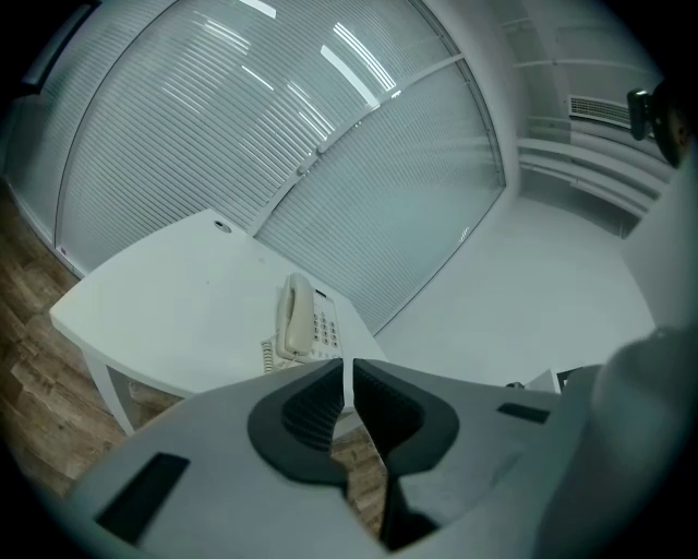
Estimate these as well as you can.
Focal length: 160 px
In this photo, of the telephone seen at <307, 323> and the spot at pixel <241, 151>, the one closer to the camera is the telephone seen at <307, 323>.
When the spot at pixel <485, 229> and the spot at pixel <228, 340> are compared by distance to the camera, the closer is the spot at pixel <228, 340>.
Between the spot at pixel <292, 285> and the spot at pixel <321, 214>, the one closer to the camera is the spot at pixel <292, 285>.
